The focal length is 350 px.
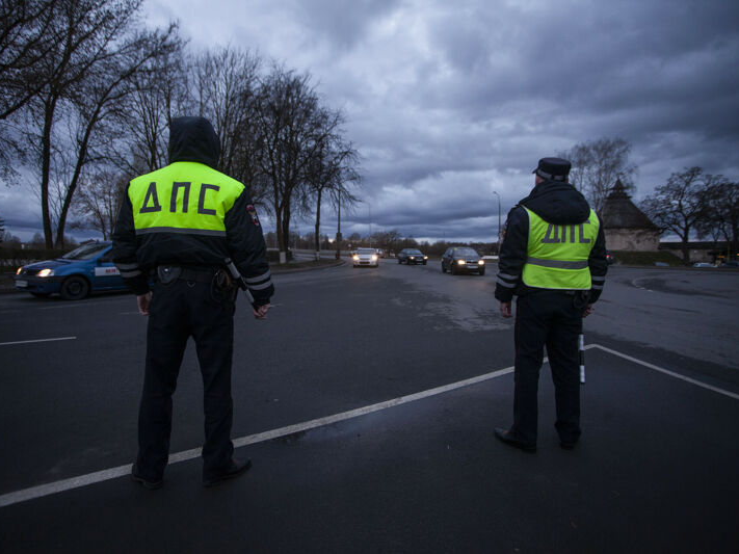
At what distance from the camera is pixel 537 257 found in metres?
2.74

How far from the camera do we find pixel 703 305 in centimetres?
1003

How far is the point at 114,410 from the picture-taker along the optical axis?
9.94ft

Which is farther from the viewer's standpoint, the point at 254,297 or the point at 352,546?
the point at 254,297

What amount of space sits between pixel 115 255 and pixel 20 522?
4.84ft

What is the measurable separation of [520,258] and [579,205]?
564 millimetres

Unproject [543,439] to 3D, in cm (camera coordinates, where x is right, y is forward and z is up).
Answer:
(134, 283, -126)

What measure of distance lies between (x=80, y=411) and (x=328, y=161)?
83.9ft

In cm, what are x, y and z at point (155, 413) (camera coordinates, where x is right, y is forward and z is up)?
(-131, 209, -83)

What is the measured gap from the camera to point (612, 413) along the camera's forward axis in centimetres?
326

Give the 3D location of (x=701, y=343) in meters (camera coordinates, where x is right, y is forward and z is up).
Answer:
(5.15, 5.78, -1.04)

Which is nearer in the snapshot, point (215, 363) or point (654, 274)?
point (215, 363)

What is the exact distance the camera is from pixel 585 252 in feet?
9.04

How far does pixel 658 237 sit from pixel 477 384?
2614 inches

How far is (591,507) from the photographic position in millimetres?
2043

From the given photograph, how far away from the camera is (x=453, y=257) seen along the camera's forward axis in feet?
68.3

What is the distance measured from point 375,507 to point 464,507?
0.49m

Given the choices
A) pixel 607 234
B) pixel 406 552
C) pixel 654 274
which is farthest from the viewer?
pixel 607 234

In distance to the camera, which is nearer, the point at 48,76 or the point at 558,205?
the point at 558,205

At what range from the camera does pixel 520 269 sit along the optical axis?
2.78 metres

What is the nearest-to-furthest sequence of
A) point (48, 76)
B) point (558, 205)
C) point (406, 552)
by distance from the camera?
point (406, 552)
point (558, 205)
point (48, 76)

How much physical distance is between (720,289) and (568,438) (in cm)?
1731

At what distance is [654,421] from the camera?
10.2ft
